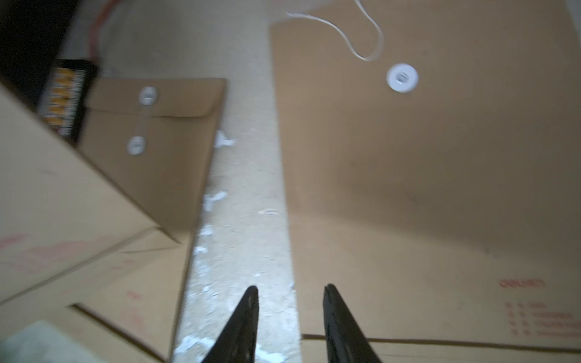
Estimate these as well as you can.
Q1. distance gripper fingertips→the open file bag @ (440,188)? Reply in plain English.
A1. The open file bag @ (440,188) is 150 mm away.

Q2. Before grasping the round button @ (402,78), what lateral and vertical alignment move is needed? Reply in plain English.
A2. Shift 101 mm to the right and 83 mm up.

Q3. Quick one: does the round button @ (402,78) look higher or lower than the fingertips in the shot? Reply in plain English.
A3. The round button @ (402,78) is higher in the shot.

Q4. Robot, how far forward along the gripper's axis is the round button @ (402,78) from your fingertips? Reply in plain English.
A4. Roughly 142 mm.

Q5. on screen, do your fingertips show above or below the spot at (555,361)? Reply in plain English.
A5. The fingertips appear above the spot at (555,361) in the picture.

